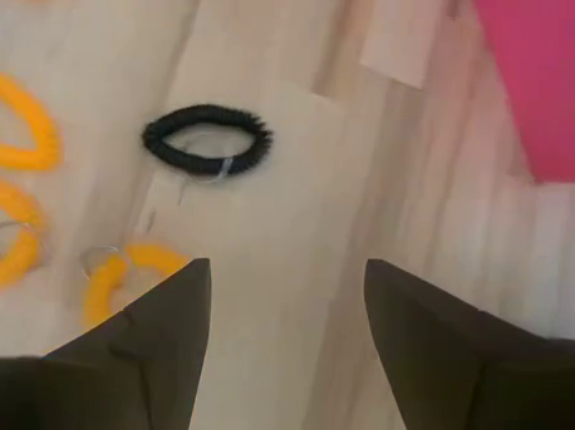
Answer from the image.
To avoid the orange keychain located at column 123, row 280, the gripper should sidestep right.
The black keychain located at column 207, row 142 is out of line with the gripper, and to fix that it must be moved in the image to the right.
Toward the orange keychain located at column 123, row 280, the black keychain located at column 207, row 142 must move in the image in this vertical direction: down.
